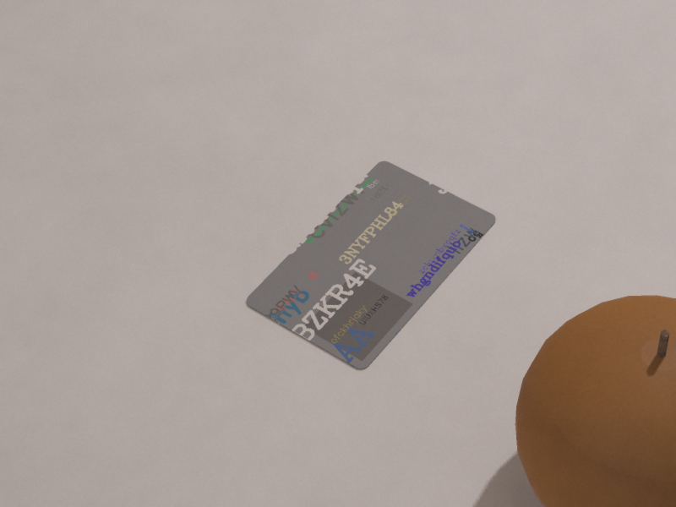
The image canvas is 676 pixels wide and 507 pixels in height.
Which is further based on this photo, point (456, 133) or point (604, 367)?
point (456, 133)

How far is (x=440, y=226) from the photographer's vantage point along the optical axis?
567 mm

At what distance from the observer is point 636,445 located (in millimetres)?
425

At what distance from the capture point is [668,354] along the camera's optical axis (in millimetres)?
435

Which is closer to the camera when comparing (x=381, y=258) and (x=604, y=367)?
(x=604, y=367)

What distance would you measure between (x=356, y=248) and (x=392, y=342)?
0.045 m

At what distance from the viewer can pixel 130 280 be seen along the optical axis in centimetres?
55.9

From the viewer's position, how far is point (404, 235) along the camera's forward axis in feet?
1.854

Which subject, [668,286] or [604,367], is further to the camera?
[668,286]

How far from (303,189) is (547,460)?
0.181 meters

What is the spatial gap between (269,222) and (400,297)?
62 mm

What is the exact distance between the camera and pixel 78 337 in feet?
1.783

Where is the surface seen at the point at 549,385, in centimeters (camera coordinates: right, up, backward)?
(6.2, -3.9, -44.5)

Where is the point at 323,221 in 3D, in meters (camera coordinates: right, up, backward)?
(-0.006, 0.012, -0.572)

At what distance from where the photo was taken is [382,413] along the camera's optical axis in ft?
1.692

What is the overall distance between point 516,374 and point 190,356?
0.375ft

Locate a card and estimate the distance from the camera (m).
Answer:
(371, 264), 0.557 m

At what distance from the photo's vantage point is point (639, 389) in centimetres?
42.9
